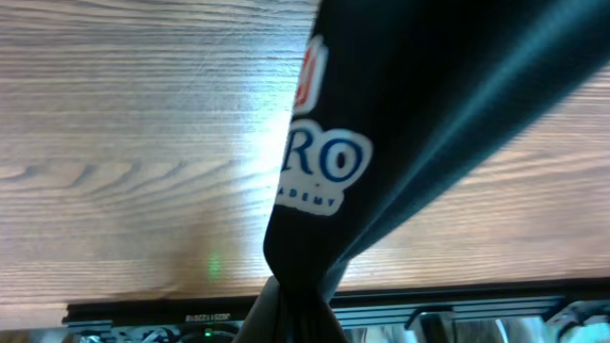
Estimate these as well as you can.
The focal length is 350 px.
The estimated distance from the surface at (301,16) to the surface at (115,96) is 113 mm.
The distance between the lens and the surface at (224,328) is 360 mm.
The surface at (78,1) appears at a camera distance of 155 mm.
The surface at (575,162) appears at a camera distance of 266 mm.
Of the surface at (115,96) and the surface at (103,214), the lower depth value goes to the surface at (115,96).
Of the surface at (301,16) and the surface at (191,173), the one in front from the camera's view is the surface at (301,16).
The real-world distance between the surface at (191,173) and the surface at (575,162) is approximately 286 mm.
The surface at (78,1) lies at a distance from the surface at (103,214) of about 163 mm.
